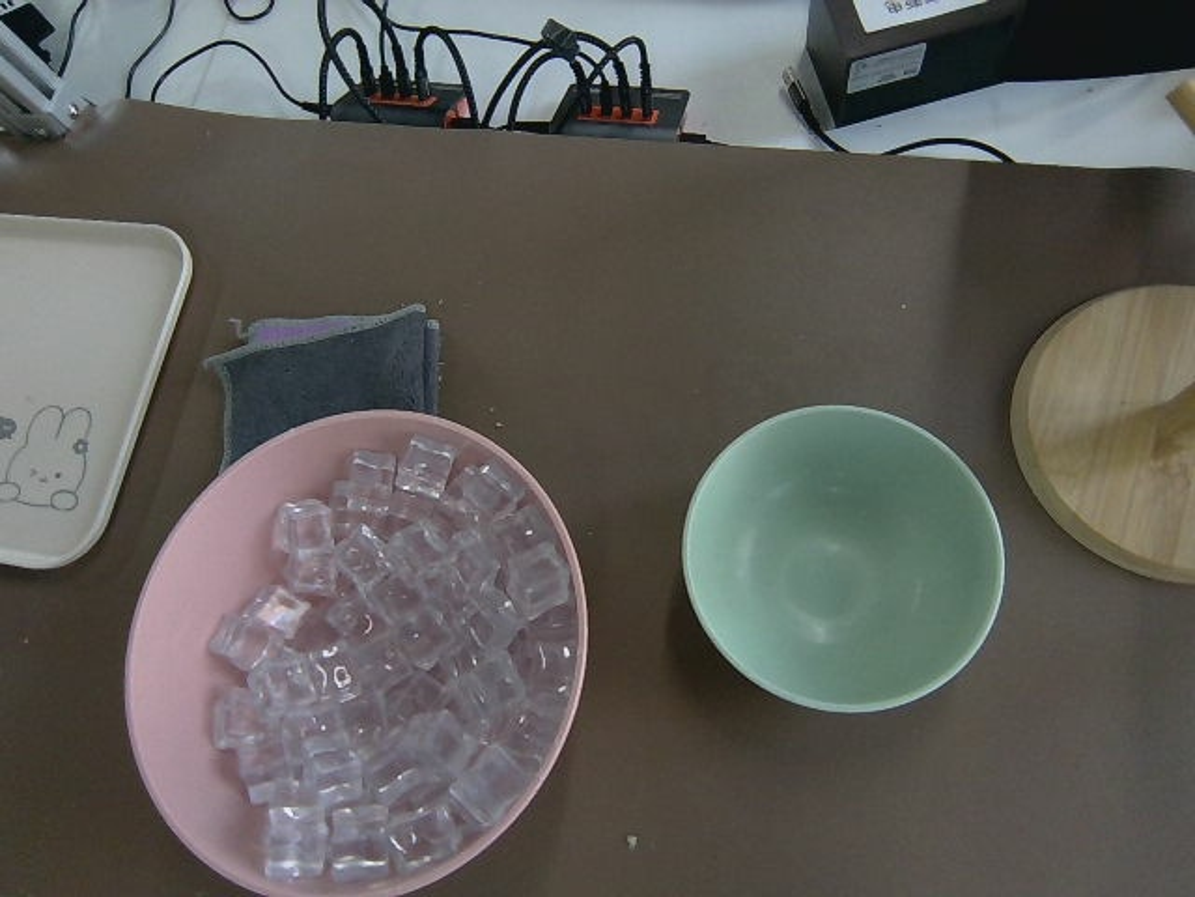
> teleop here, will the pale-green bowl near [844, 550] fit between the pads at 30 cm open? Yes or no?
yes
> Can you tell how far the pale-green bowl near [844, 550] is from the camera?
Its depth is about 41.8 cm.
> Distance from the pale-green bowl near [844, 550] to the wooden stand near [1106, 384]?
15.2 cm
